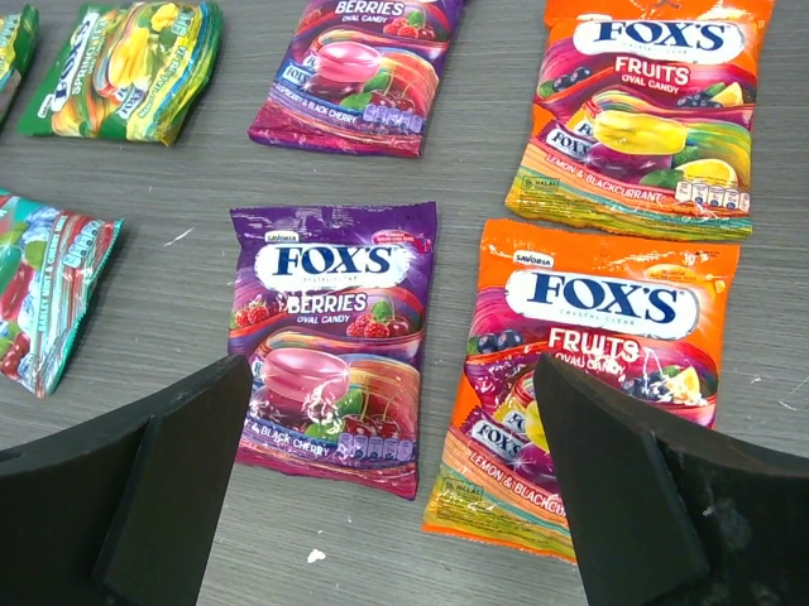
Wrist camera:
<question>how far r the fingers from the orange packet seen at [638, 148]
Measure in mm. Roughly is fine. Return JSON.</question>
<answer>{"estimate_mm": 231}</answer>
<question>How far are the fingers' ends from the green packet seen at [130, 70]? Measure in mm. Roughly is fine. Return JSON.</question>
<answer>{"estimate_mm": 379}</answer>
<question>L/R offset to the purple packet seen at [333, 283] from the tips? Measure in mm. Roughly is fine. Return JSON. Use signs: + is left.</question>
<answer>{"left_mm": 37}</answer>
